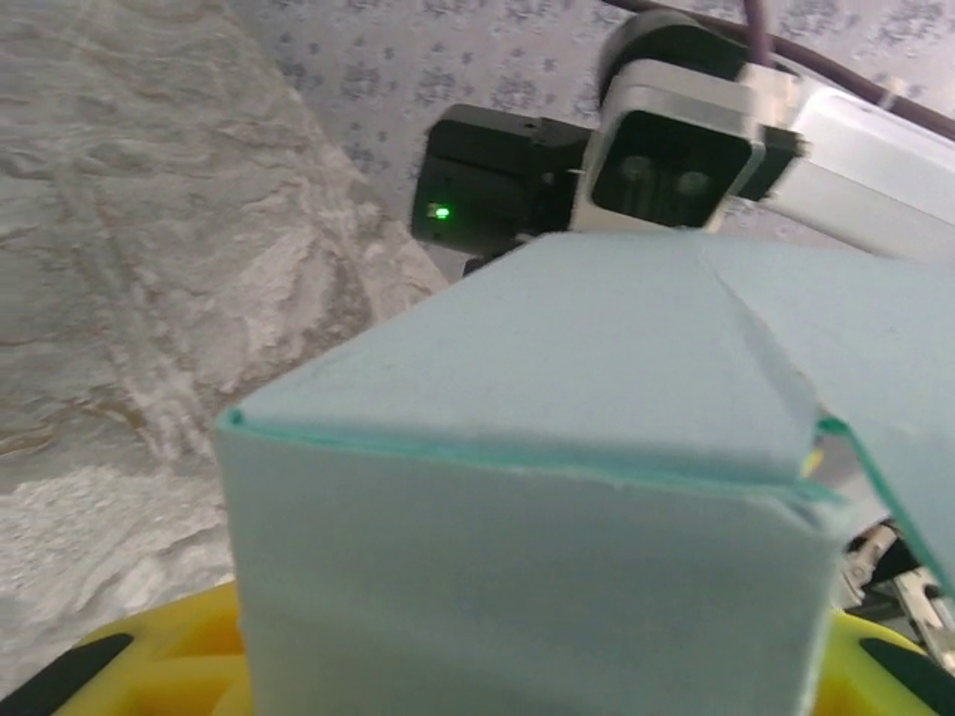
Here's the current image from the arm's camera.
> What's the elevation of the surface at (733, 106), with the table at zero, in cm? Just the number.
30.0
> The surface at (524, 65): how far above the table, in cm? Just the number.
18.8
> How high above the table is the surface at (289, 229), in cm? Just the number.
0.0
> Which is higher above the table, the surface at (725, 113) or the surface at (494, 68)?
surface at (725, 113)
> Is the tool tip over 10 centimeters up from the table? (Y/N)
Y
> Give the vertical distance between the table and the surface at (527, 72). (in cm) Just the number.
18.7
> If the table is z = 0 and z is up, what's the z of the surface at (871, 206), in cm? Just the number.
33.3
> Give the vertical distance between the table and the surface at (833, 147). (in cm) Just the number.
32.9
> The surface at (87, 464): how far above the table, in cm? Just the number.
0.0
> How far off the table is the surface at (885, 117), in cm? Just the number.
35.5
